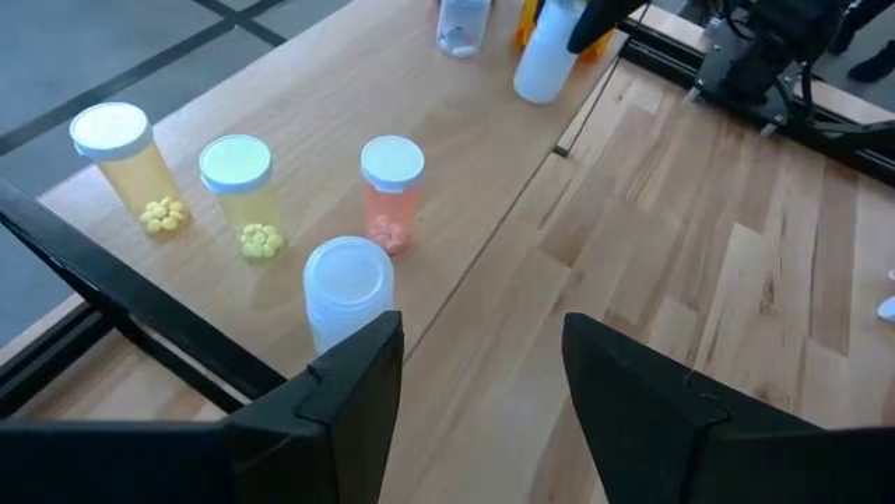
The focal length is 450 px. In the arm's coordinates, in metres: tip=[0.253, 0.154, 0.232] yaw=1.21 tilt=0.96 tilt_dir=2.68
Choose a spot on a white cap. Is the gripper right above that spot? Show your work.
White cap: at (393, 160)
Where the gripper would land: (414, 482)
Error right in the image ≈ -0.029 m
Error up in the image ≈ 0.093 m
Image right, in the arm's axes = (cos(yaw), sin(yaw)) = (cos(1.21), sin(1.21)) = (0.353, 0.936)
Image up, in the arm's axes = (-sin(yaw), cos(yaw)) = (-0.936, 0.353)
Move = error right × image right + error up × image up = -0.029 × (0.353, 0.936) + 0.093 × (-0.936, 0.353) = (-0.097, 0.006) m
Goal = tip + move = (0.253, 0.154) + (-0.097, 0.006) = (0.156, 0.160) m
Length of the move = √((-0.097)² + 0.006²) = 0.097 m
Lined up (within 0.02 m)? 0.097 ≥ 0.02, so no
